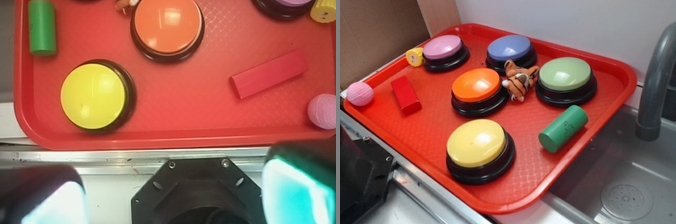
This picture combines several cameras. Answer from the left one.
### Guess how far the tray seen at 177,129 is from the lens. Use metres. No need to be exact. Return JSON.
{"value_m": 0.29}

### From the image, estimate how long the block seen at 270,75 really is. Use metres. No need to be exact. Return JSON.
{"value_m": 0.10}

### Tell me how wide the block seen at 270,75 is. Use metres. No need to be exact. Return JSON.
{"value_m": 0.03}

